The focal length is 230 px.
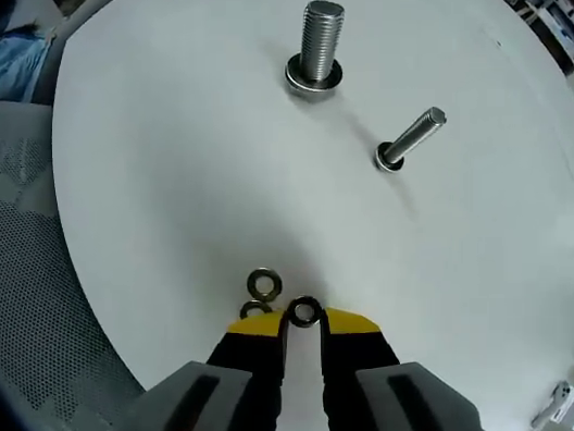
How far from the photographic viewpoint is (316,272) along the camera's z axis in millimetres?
127

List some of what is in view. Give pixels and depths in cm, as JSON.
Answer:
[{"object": "brass-coloured loose washer", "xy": [262, 282], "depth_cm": 12.6}, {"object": "small dark washer", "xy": [303, 311], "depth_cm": 12.4}, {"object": "thick stud", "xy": [320, 42], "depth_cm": 9.2}, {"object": "thin stud", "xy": [411, 137], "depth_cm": 9.7}, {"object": "white table", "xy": [170, 168], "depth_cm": 13.4}]

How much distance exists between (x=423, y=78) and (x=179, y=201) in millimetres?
211

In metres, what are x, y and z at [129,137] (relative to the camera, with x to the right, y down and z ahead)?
(-0.120, -0.057, 0.137)

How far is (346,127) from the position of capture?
13.7 centimetres

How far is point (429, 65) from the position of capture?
0.479ft

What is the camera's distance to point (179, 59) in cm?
14.5

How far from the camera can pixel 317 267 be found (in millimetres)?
127

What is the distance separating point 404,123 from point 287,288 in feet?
0.445

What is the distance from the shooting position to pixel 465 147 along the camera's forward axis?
137 millimetres

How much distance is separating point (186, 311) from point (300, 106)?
0.493ft

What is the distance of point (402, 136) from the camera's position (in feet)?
0.344

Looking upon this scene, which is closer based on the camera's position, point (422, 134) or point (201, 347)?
point (422, 134)

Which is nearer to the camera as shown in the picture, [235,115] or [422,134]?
[422,134]

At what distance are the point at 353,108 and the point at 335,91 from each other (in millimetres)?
18

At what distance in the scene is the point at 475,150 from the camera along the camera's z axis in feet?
0.449

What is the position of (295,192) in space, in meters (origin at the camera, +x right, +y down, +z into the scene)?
(0.005, -0.013, 0.132)

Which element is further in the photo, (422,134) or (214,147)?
(214,147)
